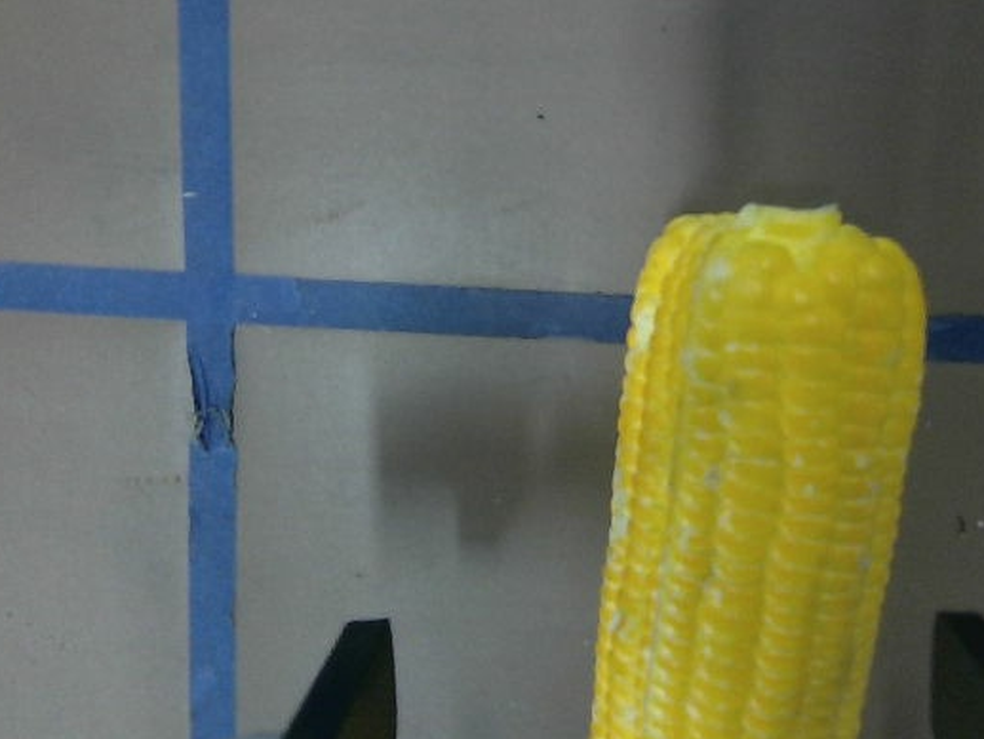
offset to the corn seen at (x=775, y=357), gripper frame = 16 millimetres to the right, 55 millimetres up, 21 millimetres back
